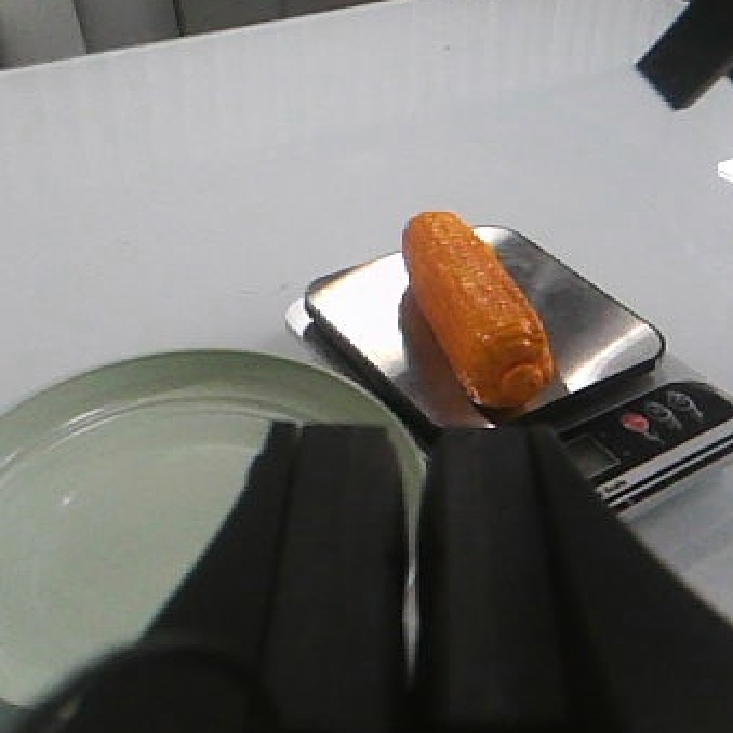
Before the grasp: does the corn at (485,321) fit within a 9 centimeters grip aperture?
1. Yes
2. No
1
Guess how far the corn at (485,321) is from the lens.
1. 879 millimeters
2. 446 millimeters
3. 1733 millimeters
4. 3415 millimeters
2
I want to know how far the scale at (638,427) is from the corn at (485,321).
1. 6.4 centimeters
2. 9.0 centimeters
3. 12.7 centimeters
2
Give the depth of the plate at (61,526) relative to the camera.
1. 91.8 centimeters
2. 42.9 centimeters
2
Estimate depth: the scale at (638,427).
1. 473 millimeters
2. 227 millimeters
1
